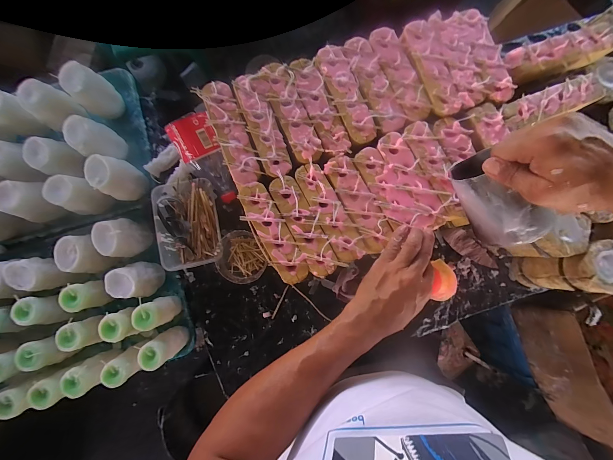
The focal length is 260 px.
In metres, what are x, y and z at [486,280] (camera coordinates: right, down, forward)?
(0.419, 0.118, 0.604)

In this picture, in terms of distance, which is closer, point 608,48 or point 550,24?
point 608,48

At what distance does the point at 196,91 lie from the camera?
0.388m

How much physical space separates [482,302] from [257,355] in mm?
526

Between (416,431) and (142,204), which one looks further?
(142,204)

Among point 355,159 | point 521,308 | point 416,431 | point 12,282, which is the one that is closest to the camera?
point 416,431

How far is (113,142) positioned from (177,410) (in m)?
1.010

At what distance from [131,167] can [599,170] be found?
72.7 cm

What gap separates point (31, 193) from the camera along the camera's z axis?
527 millimetres

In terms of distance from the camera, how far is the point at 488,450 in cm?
22.8

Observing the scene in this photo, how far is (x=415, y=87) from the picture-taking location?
1.362 ft

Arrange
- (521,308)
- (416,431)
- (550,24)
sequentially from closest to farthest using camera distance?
1. (416,431)
2. (521,308)
3. (550,24)

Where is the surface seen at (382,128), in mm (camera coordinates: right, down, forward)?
(120, -162, 412)

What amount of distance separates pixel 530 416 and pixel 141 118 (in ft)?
6.939

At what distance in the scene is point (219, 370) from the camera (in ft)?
1.807

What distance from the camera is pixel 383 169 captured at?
15.91 inches

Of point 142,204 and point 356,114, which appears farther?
point 142,204

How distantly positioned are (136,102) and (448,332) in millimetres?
1248

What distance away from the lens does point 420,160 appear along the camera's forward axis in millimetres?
406

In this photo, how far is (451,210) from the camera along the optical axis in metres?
0.402

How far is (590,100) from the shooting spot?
424mm

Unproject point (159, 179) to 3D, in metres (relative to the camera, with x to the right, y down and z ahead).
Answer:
(-0.326, -0.111, 0.576)

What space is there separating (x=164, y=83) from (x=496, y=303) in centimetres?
169.9
